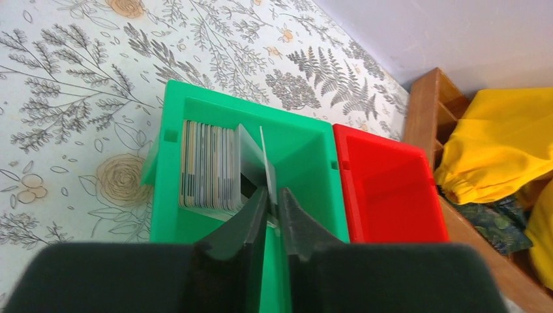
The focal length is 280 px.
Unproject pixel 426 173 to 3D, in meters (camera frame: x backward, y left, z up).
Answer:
(-0.261, -0.139, -0.013)

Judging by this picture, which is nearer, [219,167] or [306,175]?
[219,167]

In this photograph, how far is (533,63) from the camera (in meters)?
0.403

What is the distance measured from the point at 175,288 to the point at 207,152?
139mm

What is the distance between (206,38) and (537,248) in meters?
0.476

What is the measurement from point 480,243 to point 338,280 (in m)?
0.403

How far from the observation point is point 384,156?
25.8 centimetres

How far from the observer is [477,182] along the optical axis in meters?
0.323

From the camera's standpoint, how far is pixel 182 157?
159mm

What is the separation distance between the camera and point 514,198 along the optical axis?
345mm

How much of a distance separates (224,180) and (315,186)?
0.234 ft

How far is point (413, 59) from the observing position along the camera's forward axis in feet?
1.498

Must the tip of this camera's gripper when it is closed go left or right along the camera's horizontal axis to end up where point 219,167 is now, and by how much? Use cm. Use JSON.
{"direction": "left", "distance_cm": 3.3}

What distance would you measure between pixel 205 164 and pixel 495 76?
0.490 metres

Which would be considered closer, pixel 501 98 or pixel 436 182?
pixel 436 182

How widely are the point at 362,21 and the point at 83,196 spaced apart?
1.431ft

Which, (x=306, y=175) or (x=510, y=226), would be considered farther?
(x=510, y=226)

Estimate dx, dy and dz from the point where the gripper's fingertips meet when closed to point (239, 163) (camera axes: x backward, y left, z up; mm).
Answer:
(-23, 22, 16)

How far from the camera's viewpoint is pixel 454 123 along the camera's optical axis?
0.423 meters

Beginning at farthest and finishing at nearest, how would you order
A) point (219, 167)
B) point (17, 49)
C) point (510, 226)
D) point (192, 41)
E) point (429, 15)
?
point (429, 15) > point (510, 226) > point (192, 41) > point (17, 49) > point (219, 167)

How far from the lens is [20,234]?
6.19 inches

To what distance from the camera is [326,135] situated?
0.205 meters

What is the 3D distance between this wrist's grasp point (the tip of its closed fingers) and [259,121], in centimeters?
5.5

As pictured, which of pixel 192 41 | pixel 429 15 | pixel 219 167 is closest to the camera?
pixel 219 167

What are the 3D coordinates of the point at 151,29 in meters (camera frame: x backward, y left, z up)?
(-0.250, 0.114, 0.117)

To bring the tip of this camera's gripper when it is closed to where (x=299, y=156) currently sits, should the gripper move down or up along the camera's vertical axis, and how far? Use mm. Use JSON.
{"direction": "up", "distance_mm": 21}

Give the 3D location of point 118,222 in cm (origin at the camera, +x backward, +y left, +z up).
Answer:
(-18.5, 10.6, -4.2)
